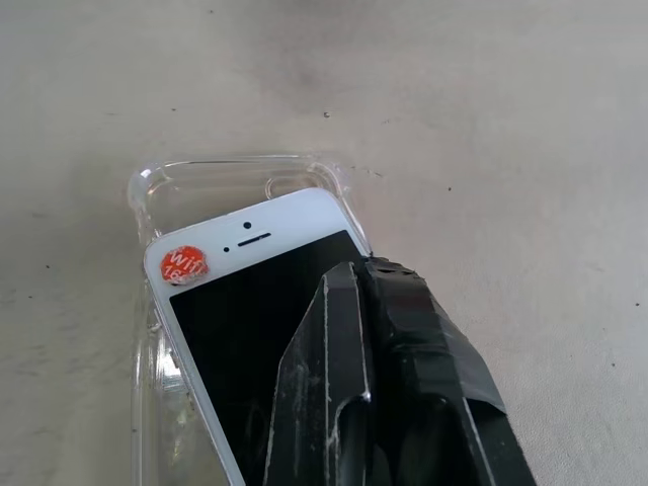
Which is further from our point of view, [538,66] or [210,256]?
[538,66]

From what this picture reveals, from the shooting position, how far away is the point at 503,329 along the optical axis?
0.112 m

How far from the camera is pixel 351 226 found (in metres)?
0.110

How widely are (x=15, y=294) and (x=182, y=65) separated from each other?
0.084 metres

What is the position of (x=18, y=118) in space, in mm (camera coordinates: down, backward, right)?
(-37, -117, -89)

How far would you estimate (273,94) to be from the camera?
0.130 metres

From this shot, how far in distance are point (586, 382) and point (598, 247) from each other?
43 millimetres

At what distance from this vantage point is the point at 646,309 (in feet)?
0.392

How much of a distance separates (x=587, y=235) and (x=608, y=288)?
1.7 centimetres

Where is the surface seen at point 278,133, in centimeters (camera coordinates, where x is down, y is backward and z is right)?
(-3.5, -12.6, -1.3)

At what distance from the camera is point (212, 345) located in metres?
0.092

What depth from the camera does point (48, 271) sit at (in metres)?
0.103

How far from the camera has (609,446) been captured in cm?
10.3

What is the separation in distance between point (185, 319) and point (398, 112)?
0.094 m

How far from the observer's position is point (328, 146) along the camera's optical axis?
12.7cm

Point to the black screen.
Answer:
(234, 324)

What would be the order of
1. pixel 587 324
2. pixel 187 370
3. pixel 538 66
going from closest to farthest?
pixel 187 370 → pixel 587 324 → pixel 538 66

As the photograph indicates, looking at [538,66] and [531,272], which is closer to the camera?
[531,272]
